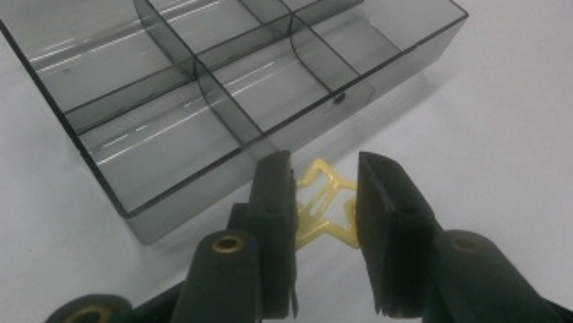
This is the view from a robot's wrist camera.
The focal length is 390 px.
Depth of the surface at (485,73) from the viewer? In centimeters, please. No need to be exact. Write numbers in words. Twenty-three centimetres.
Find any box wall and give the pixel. (206,187)
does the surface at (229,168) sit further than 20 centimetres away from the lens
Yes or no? No.
